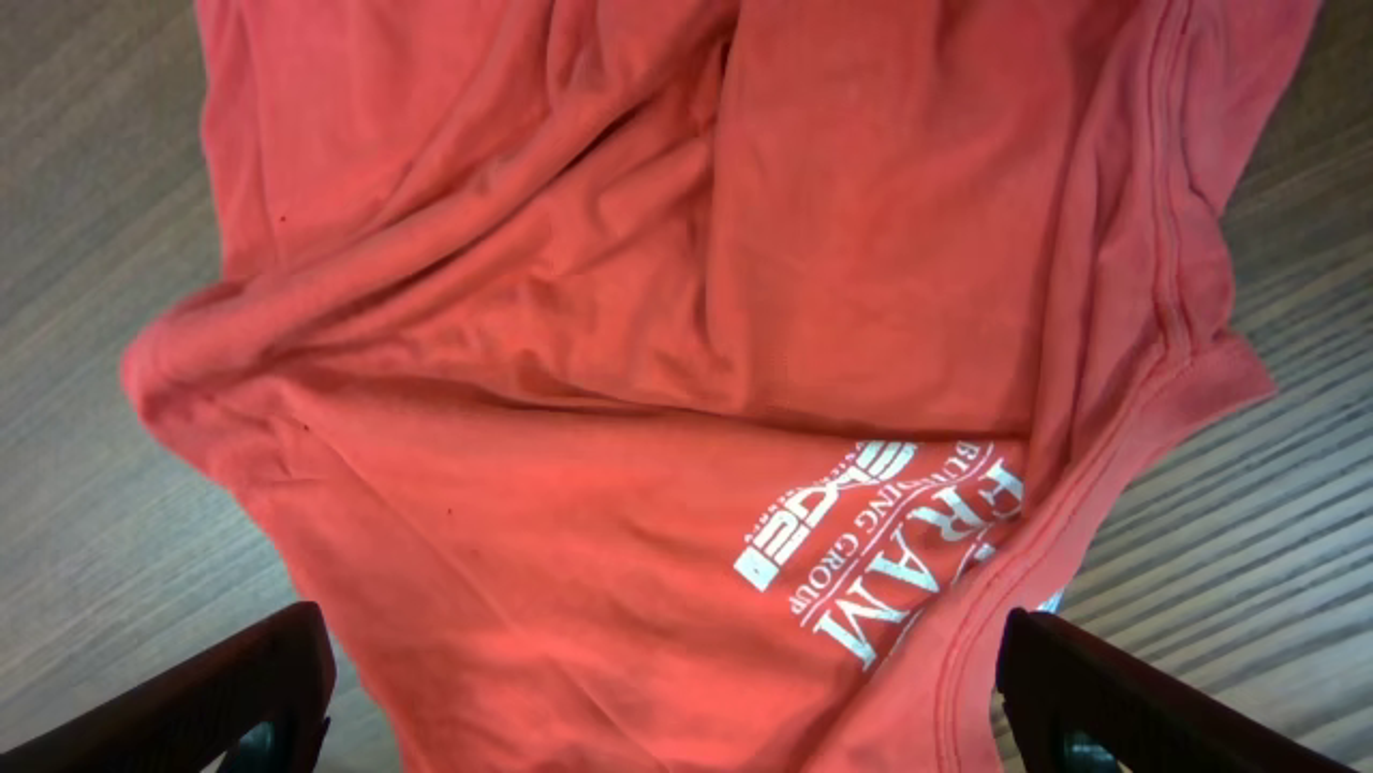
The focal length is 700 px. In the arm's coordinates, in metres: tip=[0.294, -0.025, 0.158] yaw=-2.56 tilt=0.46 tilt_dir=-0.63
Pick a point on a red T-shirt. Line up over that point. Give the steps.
Red T-shirt: at (698, 351)
Where the gripper would land: (759, 478)
Error right in the picture ≈ -0.023 m
Error up in the picture ≈ 0.049 m
Picture right, in the arm's axes = (cos(yaw), sin(yaw)) = (cos(-2.56), sin(-2.56)) = (-0.836, -0.549)
Picture up, in the arm's axes = (-sin(yaw), cos(yaw)) = (0.549, -0.836)
Move = error right × picture right + error up × picture up = -0.023 × (-0.836, -0.549) + 0.049 × (0.549, -0.836) = (0.046, -0.028) m
Target = tip + move = (0.294, -0.025) + (0.046, -0.028) = (0.340, -0.053) m
Distance to move = √(0.046² + (-0.028)²) = 0.054 m
Lined up to begin with (within 0.02 m)? 0.054 ≥ 0.02, so no
